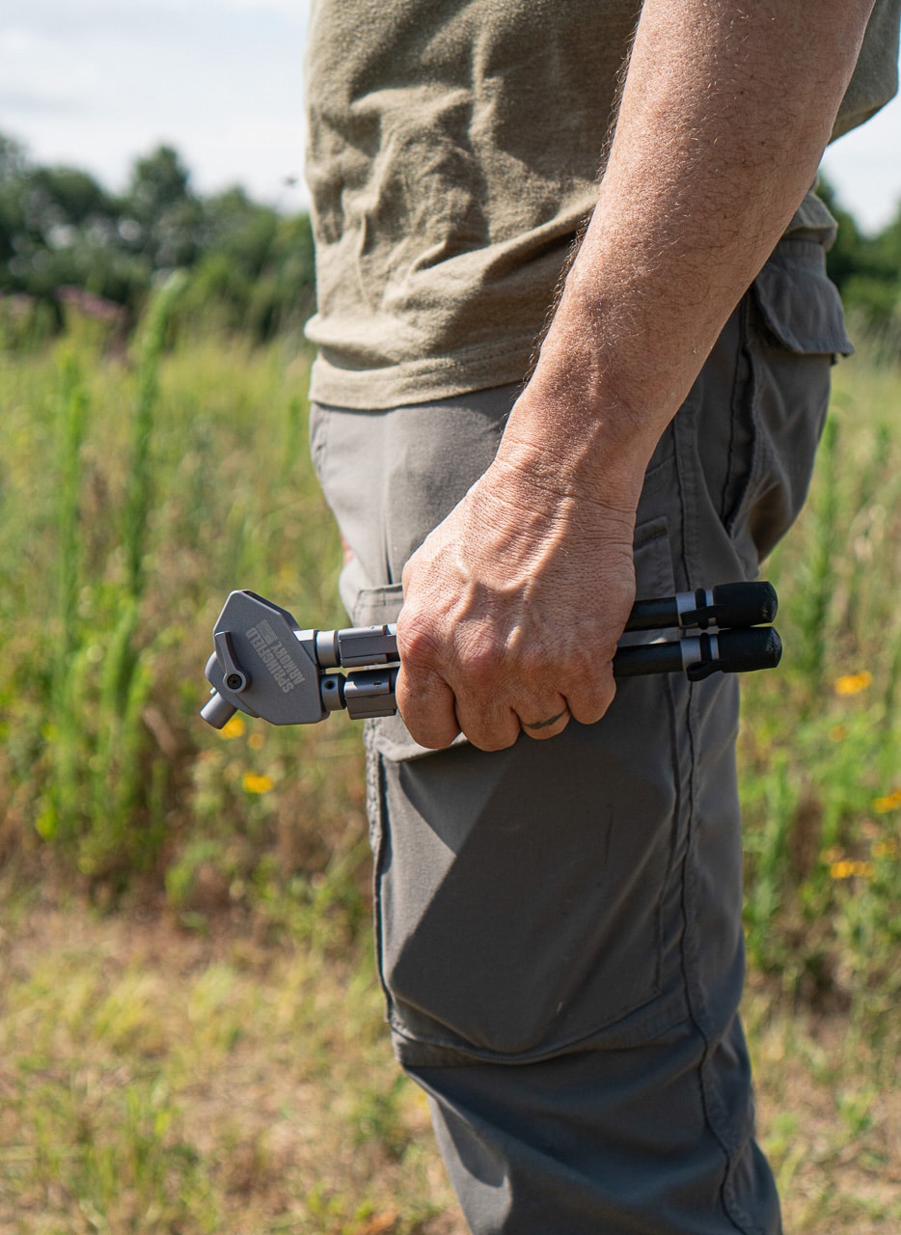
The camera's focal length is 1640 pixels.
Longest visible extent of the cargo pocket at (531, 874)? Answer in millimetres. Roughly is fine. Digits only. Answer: 237
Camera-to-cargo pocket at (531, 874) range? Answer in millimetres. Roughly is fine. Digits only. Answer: 665
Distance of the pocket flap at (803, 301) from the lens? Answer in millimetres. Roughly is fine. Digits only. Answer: 694
